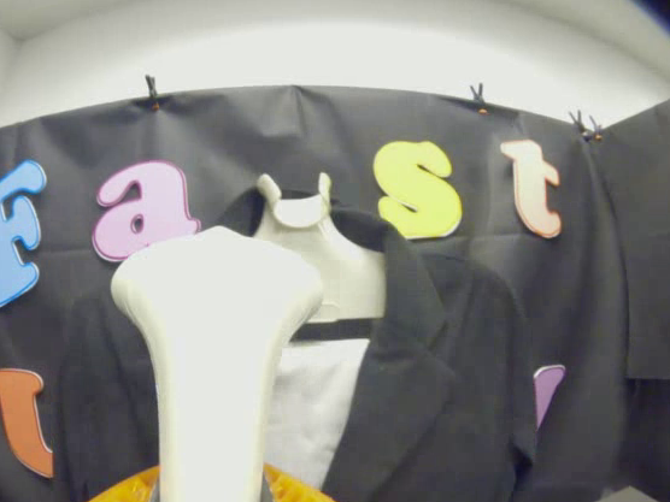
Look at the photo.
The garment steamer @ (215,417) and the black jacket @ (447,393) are 21.8 cm apart.
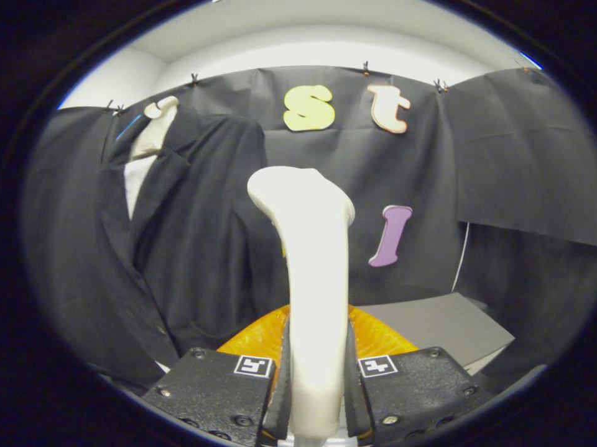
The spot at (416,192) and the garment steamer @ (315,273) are 79.4 cm apart.
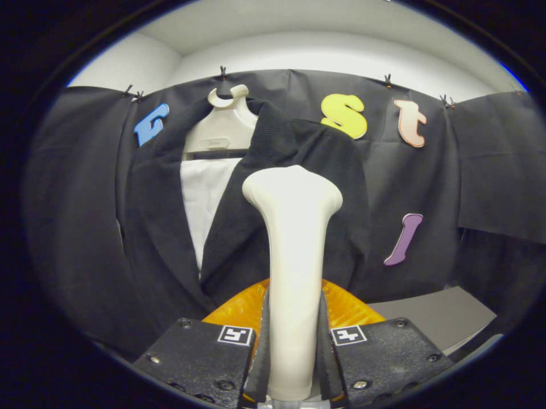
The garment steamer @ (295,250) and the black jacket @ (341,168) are 17.2 cm apart.
